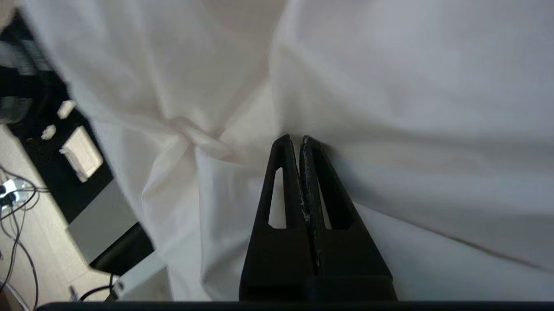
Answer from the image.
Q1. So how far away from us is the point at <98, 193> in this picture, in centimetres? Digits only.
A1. 34.4

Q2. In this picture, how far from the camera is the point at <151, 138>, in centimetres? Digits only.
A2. 19.9

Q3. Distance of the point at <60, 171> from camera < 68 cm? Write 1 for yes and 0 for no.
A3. 1

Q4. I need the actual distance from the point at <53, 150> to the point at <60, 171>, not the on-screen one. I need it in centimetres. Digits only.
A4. 3.1

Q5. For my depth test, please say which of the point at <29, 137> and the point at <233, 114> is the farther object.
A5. point at <29, 137>

